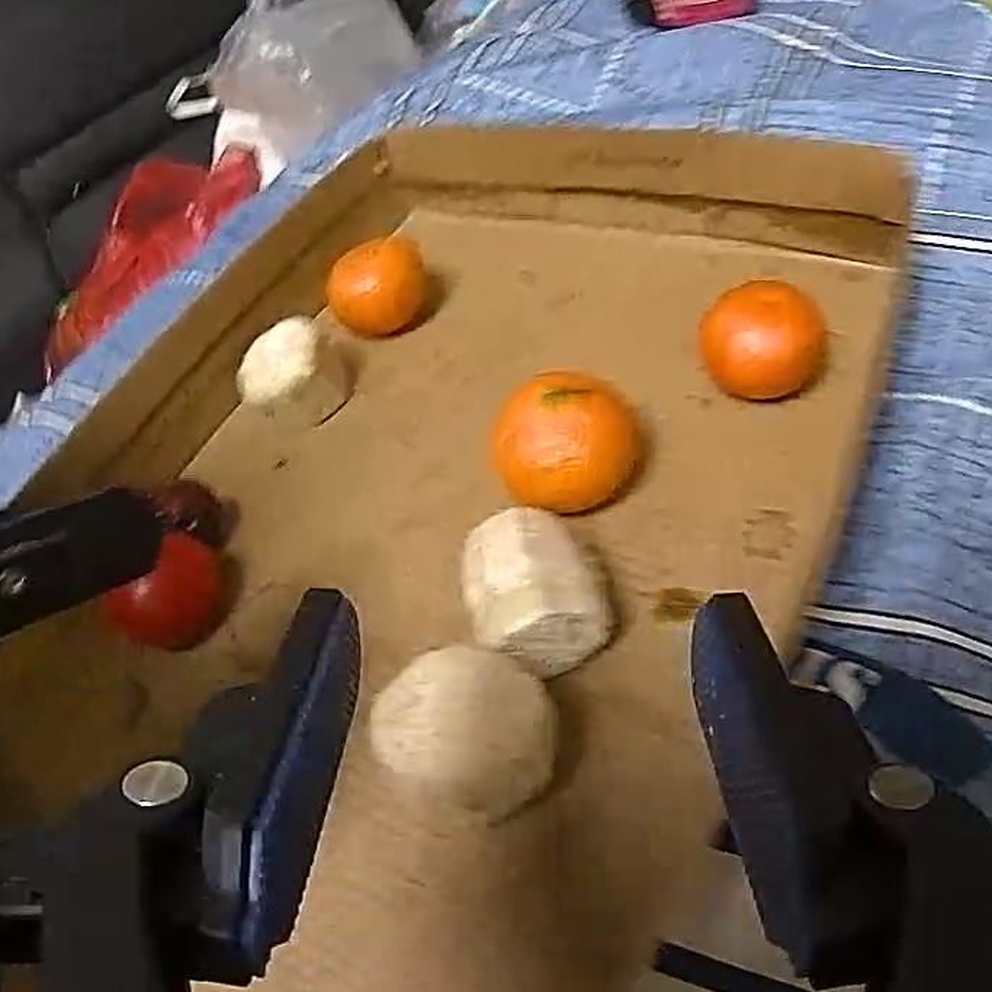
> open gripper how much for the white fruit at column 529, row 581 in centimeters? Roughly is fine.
About 3cm.
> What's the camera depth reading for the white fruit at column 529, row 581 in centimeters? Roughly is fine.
About 18cm.
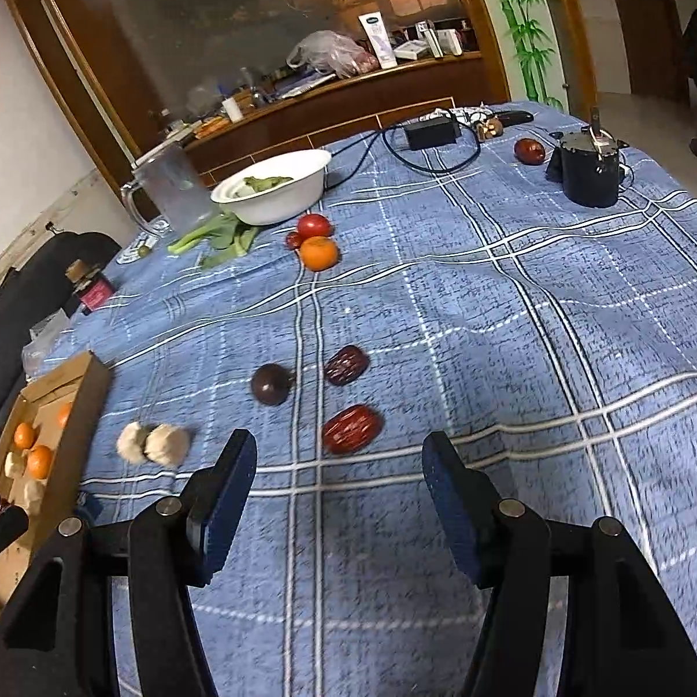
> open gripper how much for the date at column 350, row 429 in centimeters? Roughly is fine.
About 2cm.
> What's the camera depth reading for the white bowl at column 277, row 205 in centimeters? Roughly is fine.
About 37cm.
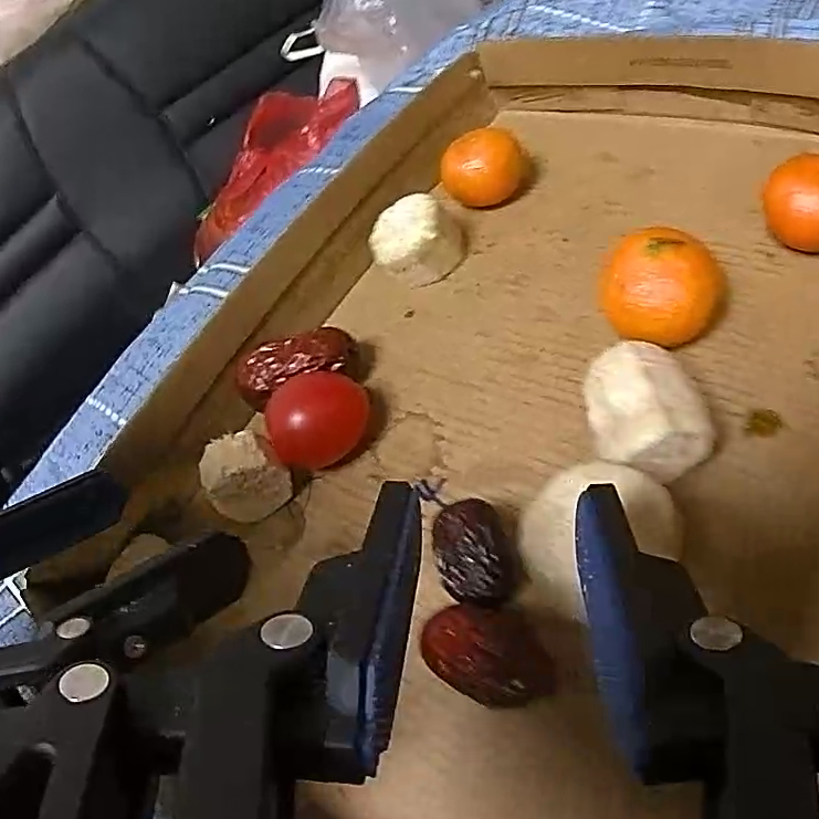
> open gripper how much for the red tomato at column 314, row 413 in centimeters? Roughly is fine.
About 3cm.
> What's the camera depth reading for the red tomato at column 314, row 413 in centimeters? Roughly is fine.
About 20cm.
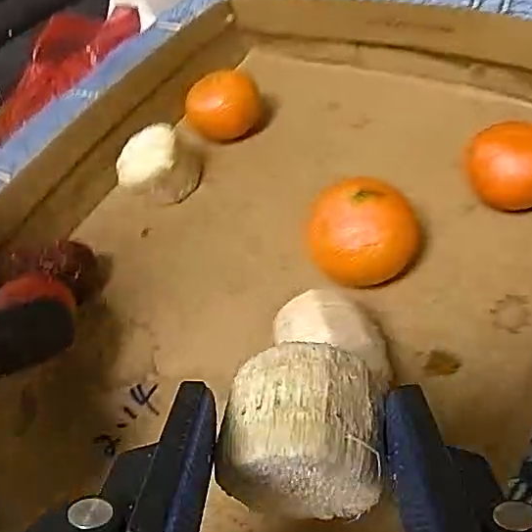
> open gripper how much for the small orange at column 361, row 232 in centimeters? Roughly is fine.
About 3cm.
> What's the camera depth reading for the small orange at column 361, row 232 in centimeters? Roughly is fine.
About 18cm.
